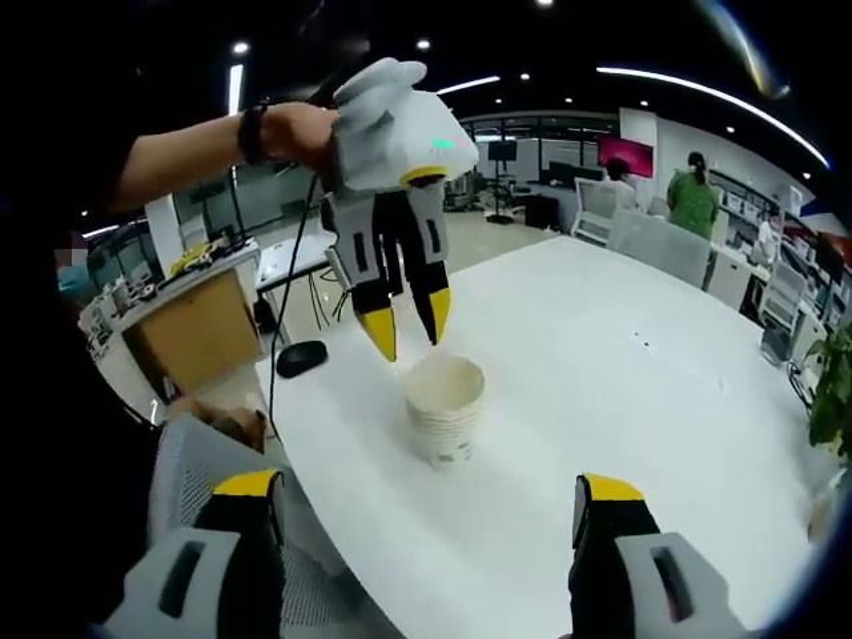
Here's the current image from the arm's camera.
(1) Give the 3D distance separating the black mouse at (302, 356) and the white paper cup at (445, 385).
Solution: My estimate is 29.9 cm.
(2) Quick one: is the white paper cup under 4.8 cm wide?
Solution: no
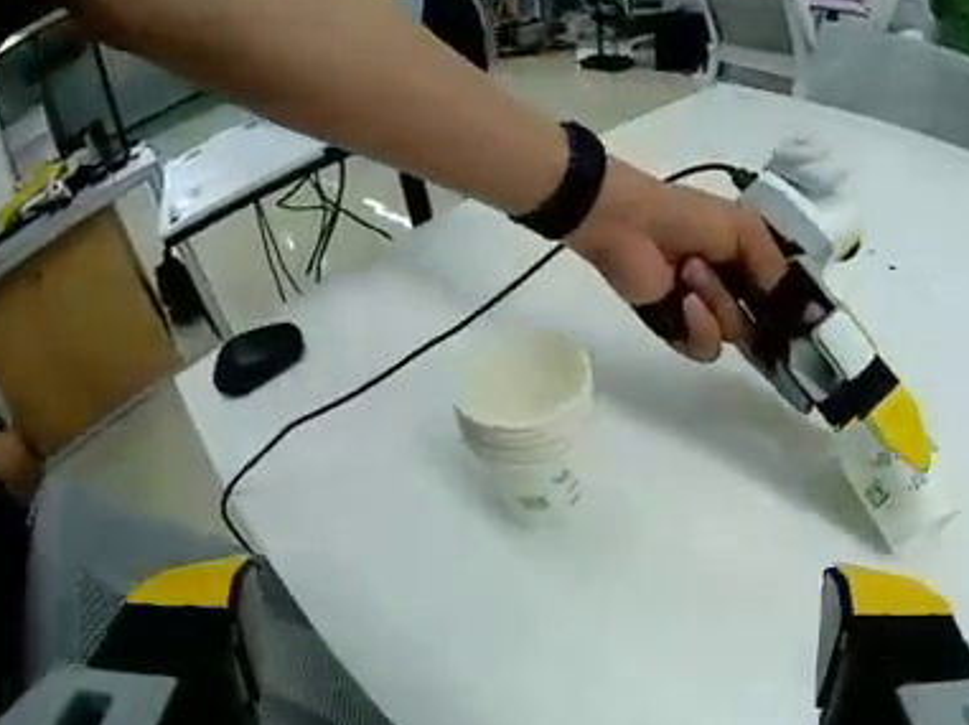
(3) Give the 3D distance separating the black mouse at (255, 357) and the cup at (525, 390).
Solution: My estimate is 30.9 cm.
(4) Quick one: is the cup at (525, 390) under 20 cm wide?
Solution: yes
